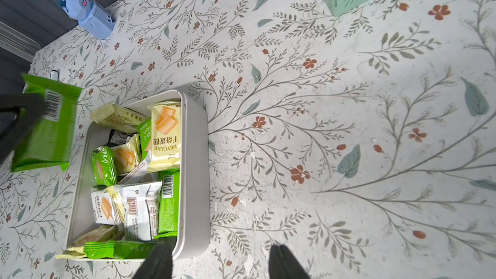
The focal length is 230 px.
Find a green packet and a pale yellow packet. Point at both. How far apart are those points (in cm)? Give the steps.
Green packet: at (44, 149), depth ≈ 22.3 cm
Pale yellow packet: at (167, 112), depth ≈ 29.2 cm
Difference across the image ≈ 10.7 cm
Depth difference = 29.2 - 22.3 = 6.9 cm
Total distance = sqrt(difference across the image^2 + depth difference^2) = sqrt(10.7^2 + 6.9^2) = 12.7 cm
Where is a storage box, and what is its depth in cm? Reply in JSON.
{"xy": [192, 241], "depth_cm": 24.4}
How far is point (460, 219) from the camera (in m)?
0.18
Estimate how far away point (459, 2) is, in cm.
23.4
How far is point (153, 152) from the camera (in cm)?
28.2
